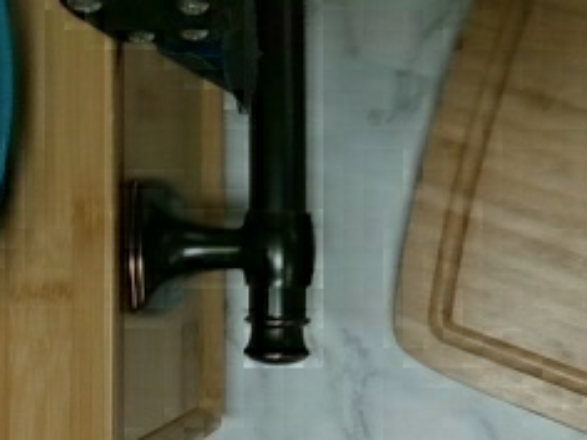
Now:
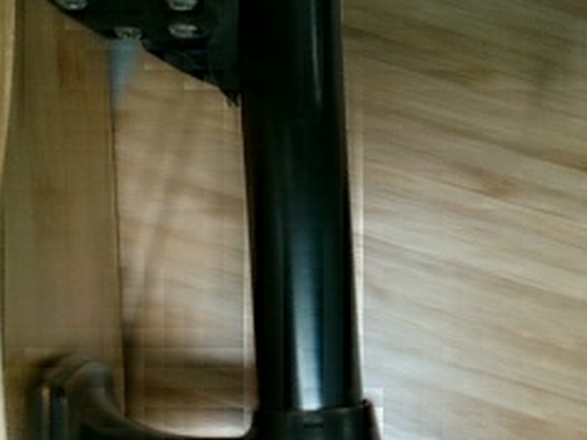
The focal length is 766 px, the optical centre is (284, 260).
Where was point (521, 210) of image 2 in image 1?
out of view
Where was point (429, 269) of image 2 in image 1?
out of view
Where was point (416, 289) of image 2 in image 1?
out of view
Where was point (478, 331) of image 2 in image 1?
out of view
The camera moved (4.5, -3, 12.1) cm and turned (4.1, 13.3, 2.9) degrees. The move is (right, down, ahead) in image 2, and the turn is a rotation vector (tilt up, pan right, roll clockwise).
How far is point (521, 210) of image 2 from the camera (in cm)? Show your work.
Same point in image 1: out of view, so can't triangulate
Depth by eye ≈ 22.7 cm
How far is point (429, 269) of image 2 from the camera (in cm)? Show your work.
Same point in image 1: out of view, so can't triangulate
Depth by eye ≈ 22.6 cm
